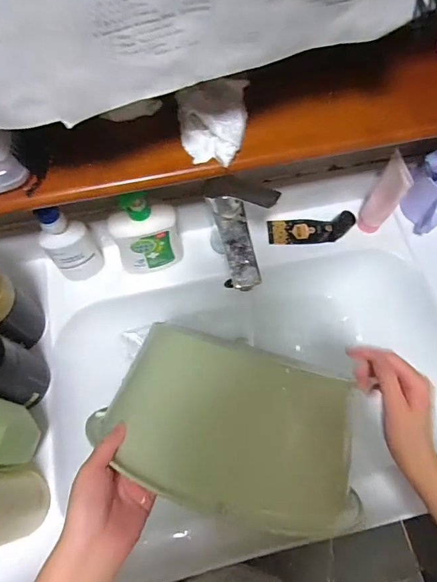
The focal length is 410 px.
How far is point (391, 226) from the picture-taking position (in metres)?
0.703

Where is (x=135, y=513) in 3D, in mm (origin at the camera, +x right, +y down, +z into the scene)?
(-70, 188, 345)

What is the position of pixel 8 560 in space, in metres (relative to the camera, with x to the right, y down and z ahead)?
(-0.261, 0.335, 0.509)

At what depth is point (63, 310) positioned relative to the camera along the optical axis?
0.644 metres

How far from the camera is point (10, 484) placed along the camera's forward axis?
0.479 metres

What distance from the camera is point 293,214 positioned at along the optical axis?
70.0 cm

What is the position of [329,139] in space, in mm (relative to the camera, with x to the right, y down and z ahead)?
(123, -168, 446)

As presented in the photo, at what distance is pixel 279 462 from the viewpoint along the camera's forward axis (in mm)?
377

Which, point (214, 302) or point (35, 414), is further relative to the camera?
point (214, 302)

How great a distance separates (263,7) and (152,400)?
33.2 cm

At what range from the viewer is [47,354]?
605 millimetres

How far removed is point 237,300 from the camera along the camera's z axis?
798 mm

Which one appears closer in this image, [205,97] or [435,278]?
[205,97]

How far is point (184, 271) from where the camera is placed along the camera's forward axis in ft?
2.341

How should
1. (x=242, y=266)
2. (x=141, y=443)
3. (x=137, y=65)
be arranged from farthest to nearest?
1. (x=242, y=266)
2. (x=141, y=443)
3. (x=137, y=65)

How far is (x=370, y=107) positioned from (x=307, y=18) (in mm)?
209

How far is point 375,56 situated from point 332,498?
466 mm

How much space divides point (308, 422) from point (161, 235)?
32.0 centimetres

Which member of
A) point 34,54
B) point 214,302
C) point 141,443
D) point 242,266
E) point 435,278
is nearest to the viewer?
point 34,54

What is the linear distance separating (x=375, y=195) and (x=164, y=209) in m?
0.328

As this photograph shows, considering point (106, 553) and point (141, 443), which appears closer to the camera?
point (106, 553)

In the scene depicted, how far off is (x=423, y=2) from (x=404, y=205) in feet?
1.468

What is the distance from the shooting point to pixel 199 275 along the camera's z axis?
717 mm
